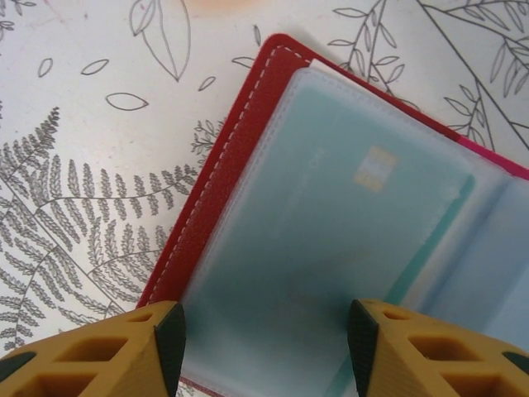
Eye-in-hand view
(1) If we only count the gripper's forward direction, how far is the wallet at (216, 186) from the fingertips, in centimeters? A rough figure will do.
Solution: To be level with the wallet at (216, 186), the gripper must still advance 2 cm.
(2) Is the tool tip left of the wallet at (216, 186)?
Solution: no
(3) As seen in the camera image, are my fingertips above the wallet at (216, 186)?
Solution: No.
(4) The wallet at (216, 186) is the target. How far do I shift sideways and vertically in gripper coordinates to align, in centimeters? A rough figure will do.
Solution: In gripper coordinates, pointing the fingers straight at the wallet at (216, 186) calls for a shift of 1 cm to the left and 3 cm up.
